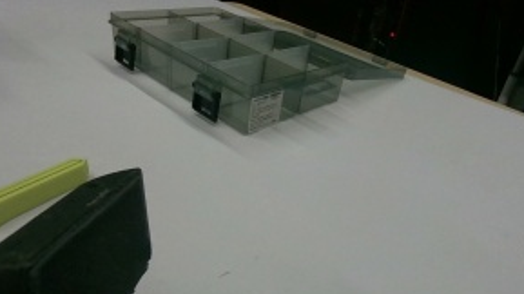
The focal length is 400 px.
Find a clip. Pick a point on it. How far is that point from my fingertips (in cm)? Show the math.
Where the fingertips would meet: at (336, 182), depth ~ 11.2 cm
Clip: at (19, 196), depth ~ 19.3 cm
Forward = object depth - fingertip depth = 19.3 - 11.2 = 8.1 cm
Right of the fingertips ~ -15.1 cm
Down from the fingertips ~ 1.2 cm
Distance = sqrt(forward**2 + right**2 + down**2) = sqrt(8.1**2 + (-15.1)**2 + 1.2**2) = 17.2 cm
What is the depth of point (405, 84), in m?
0.472
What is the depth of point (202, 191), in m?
0.237
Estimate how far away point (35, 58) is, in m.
0.356
